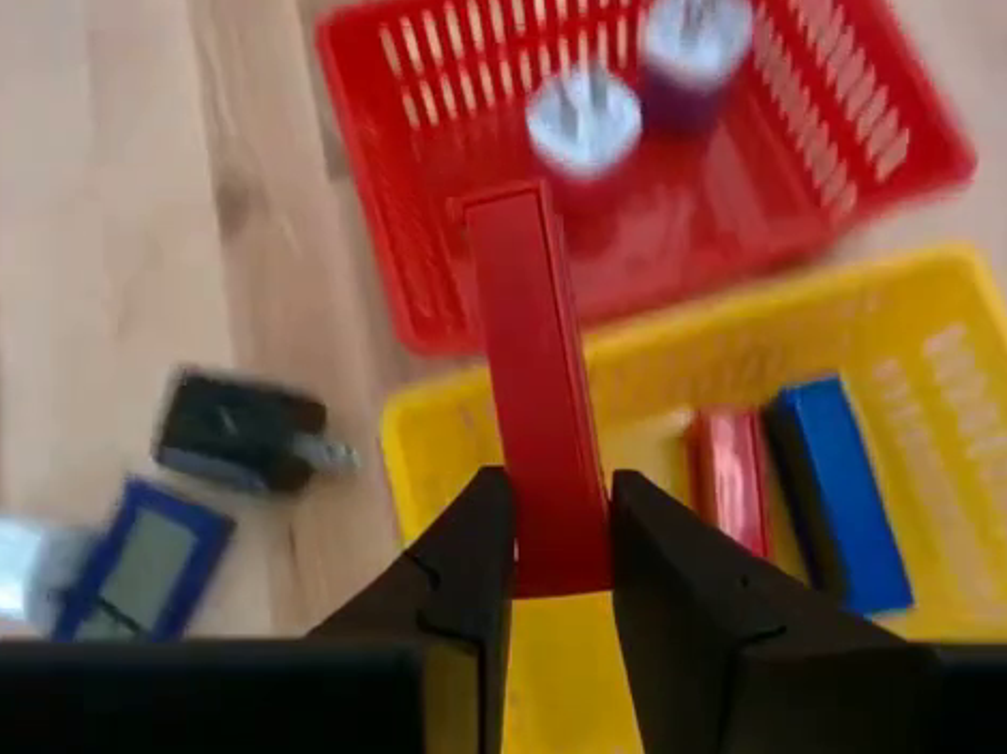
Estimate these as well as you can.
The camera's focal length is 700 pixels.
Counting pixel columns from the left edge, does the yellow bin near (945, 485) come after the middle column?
yes

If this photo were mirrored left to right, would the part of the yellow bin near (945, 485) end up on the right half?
no

